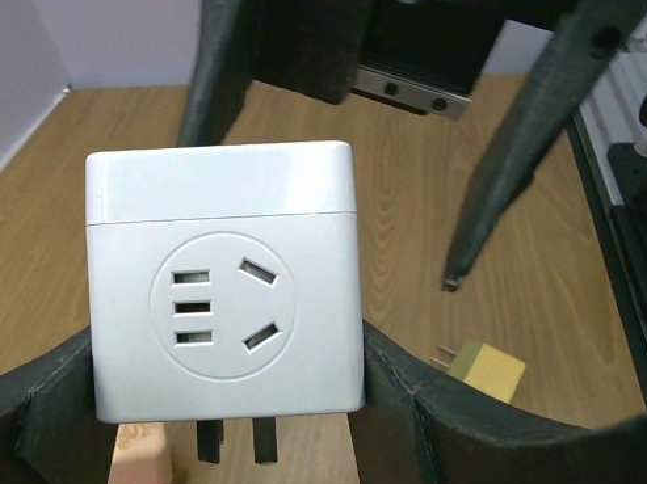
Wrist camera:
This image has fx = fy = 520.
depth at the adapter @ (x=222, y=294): 10.8 cm
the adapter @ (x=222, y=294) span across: 5.7 cm
